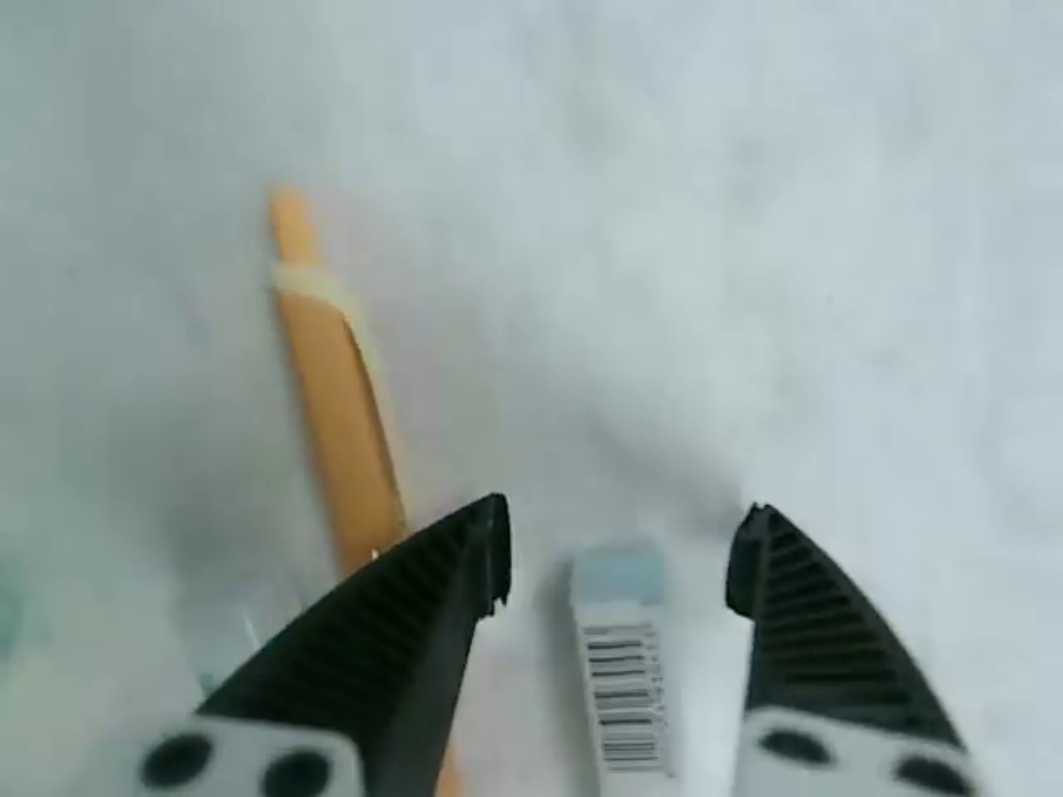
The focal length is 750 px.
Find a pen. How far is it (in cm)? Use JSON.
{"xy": [341, 415], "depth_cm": 13.0}
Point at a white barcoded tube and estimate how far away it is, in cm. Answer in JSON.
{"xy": [618, 663], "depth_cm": 14.0}
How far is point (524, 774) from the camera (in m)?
0.149
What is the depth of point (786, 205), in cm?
11.7
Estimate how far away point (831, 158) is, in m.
0.115
